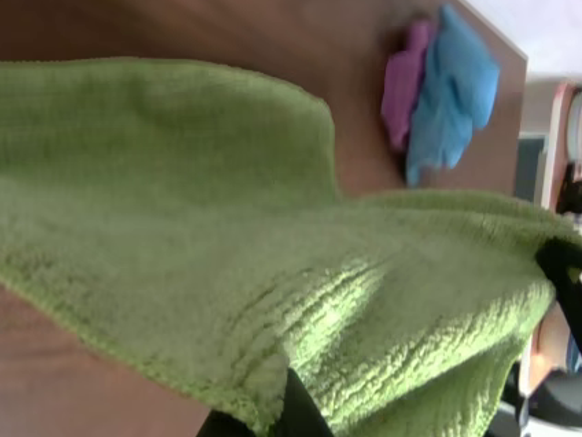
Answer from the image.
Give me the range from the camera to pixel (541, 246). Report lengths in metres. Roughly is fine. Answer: 0.25
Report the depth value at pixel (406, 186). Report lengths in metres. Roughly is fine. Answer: 0.54
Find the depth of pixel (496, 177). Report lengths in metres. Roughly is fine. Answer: 0.81
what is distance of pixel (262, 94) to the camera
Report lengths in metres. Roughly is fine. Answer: 0.31
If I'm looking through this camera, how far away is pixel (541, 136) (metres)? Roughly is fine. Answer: 1.15
